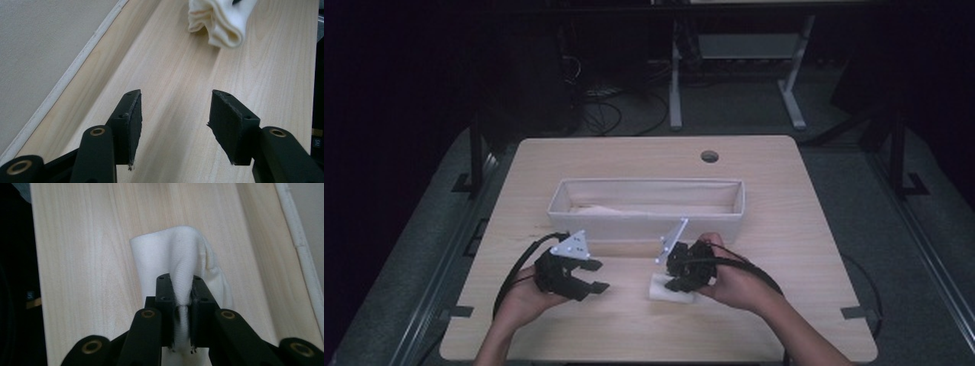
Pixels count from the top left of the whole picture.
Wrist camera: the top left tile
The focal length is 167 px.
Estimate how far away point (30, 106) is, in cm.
14.3
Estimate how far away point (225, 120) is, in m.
0.09
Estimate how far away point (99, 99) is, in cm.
16.7
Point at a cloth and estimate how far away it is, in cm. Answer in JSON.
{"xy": [219, 21], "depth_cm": 15.3}
